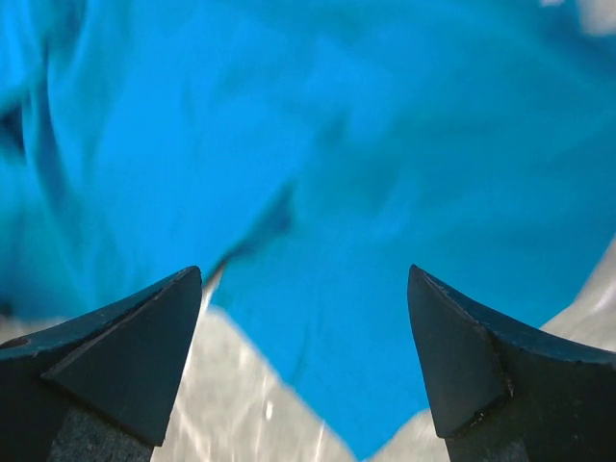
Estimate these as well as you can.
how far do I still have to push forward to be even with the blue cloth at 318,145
Roughly 127 mm
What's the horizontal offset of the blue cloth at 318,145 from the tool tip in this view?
Right by 6 mm
